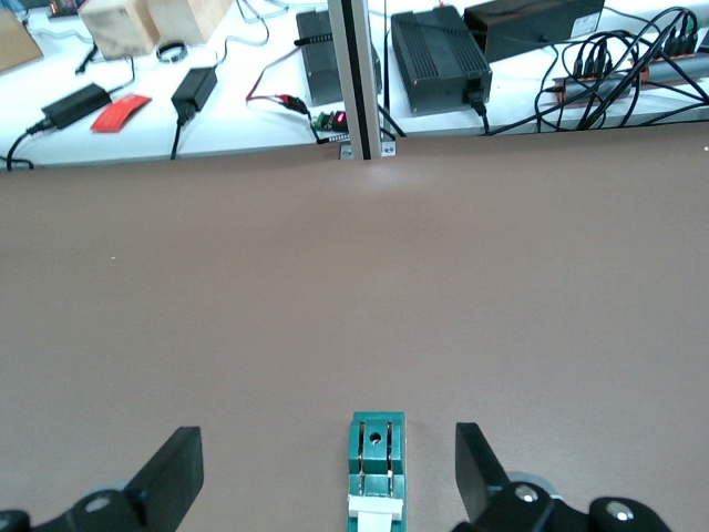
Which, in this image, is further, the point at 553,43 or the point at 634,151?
the point at 553,43

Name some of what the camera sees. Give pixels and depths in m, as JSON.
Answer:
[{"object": "switch", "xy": [377, 467], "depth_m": 0.321}]

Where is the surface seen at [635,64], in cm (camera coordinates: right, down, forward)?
(38.3, -28.4, 58.8)

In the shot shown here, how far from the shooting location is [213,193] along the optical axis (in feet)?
1.96

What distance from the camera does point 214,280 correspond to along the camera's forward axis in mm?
502

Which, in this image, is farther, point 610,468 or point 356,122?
point 356,122

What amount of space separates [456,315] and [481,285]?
0.150 feet

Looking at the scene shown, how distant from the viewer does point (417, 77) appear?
0.62 meters

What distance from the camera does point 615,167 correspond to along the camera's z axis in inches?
21.00

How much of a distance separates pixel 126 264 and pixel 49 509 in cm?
27.2

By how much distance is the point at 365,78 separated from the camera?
495 millimetres

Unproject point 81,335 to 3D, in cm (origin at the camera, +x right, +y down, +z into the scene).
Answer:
(-31.0, 7.2, 47.7)

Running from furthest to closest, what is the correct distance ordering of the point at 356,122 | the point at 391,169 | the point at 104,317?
1. the point at 391,169
2. the point at 356,122
3. the point at 104,317

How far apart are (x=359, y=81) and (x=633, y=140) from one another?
36.9 cm

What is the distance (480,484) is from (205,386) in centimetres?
36.1

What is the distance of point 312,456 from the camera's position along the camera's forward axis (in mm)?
370

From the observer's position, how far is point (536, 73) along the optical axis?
685 millimetres

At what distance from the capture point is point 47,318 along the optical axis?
497 mm
